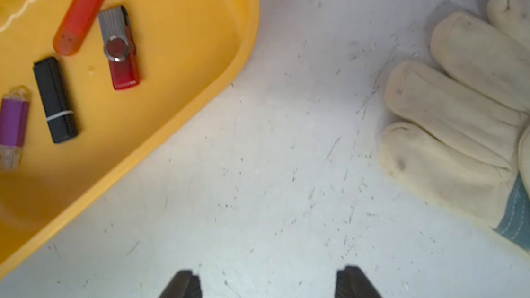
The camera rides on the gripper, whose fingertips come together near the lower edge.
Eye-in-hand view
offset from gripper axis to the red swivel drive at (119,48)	Left 102 mm / up 23 mm.
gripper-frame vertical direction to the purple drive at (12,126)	Down.
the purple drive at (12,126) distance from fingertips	223 mm.
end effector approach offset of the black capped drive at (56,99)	136 mm.
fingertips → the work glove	208 mm.
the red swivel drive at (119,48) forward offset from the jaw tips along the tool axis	149 mm.
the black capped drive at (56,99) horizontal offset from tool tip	Left 148 mm.
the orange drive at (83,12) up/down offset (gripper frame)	Up 42 mm.
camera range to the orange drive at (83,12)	226 mm.
